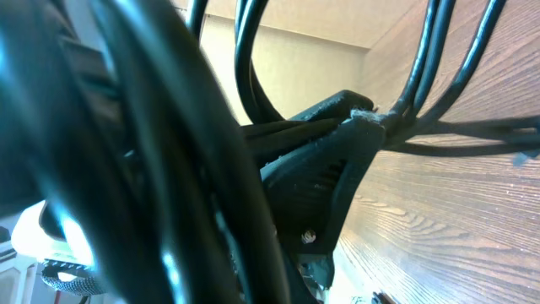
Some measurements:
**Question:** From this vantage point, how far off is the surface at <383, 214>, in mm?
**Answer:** I'd estimate 665 millimetres.

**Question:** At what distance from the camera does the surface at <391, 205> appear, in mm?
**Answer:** The camera is 633 millimetres from the surface at <391, 205>.

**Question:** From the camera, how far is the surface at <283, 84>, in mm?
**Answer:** The surface at <283, 84> sits about 1101 millimetres away.

